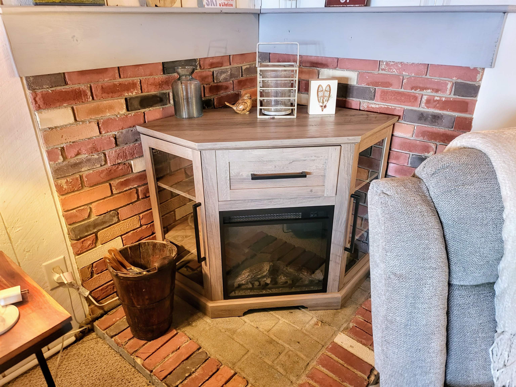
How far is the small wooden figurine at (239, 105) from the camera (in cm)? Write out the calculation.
Edge pixels: (225, 103), (252, 103)
Actual size ~ 12.1 cm
Size in the image = 252 - 225 = 27 px
Focal length ~ 360 px
Distance from the camera = focal length * actual size / size in the image = 360 * 12.1 / 27 = 161.3 cm
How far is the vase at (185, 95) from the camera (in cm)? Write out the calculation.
Edge pixels: (184, 65), (188, 118)
Actual size ~ 22.6 cm
Size in the image = sqrt((188 - 184)**2 + (118 - 65)**2) = 53 px
Distance from the camera = focal length * actual size / size in the image = 360 * 22.6 / 53 = 153.5 cm
